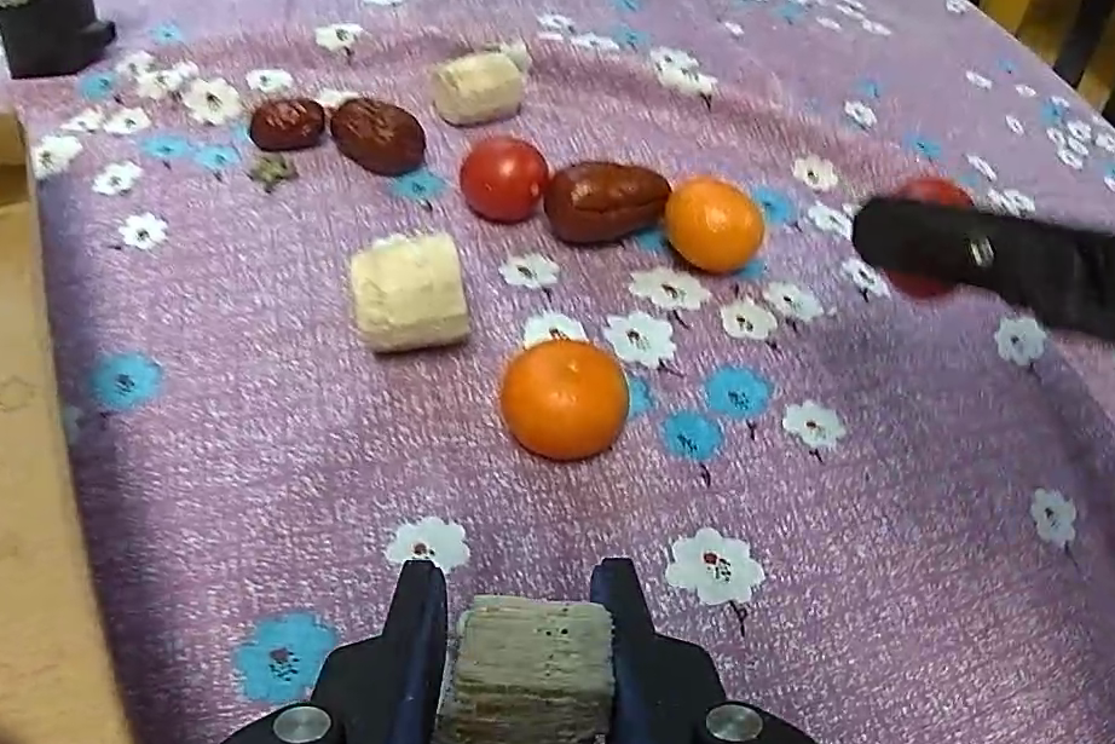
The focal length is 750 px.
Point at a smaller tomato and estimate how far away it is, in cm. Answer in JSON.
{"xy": [504, 180], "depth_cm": 25.0}
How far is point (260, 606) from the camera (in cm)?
16.5
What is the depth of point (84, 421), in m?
0.192
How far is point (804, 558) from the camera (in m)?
0.188
